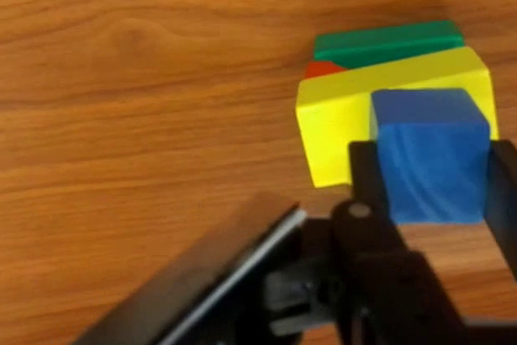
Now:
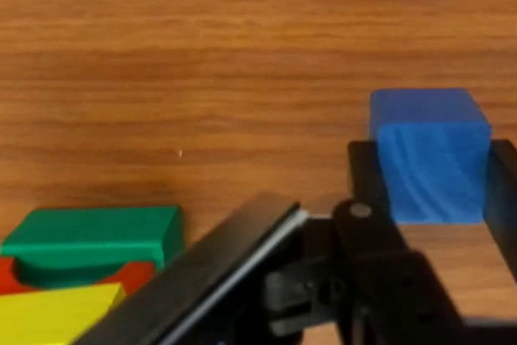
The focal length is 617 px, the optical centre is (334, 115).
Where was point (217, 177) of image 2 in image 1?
out of view
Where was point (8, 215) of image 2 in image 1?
[291, 44]
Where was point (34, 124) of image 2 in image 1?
out of view
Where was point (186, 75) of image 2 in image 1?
out of view
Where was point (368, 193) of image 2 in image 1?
on the gripper
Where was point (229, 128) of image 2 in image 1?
out of view
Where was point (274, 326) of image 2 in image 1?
on the gripper
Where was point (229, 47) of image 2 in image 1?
out of view
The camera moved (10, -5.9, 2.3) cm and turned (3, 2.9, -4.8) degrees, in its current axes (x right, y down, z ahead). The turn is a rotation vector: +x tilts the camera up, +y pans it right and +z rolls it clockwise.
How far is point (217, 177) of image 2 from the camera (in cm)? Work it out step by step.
Match in image 1: out of view, so can't triangulate
Estimated depth ≈ 24.3 cm
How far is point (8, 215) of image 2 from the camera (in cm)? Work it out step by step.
Match in image 1: (291, 44)
Lens distortion: small
With the camera's turn undone = (291, 44) rotated by (-3, -2.9, 4.8) degrees = (265, 72)
Parallax in x = 265 − 8 = 257 px
Pixels from centre = 265 − 334 = -69 px
Depth = (focal length × move right − pixels from centre × move ahead) ÷ parallax = (617 × 10 − (-69) × 2.3) ÷ 257 = (6170 − (-158.7)) ÷ 257 = 6328.7 ÷ 257 = 24.6 cm
